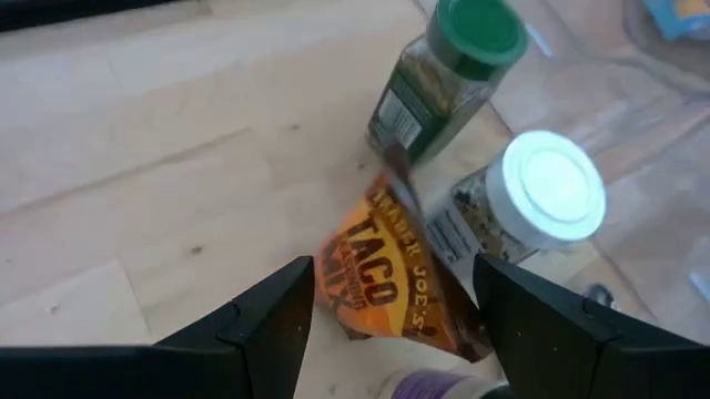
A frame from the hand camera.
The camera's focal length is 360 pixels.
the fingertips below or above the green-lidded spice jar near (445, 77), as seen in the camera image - Below
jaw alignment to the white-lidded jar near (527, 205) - Right by 5 cm, up by 1 cm
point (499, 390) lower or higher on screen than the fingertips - Lower
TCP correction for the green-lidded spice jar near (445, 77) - Right by 3 cm, up by 5 cm
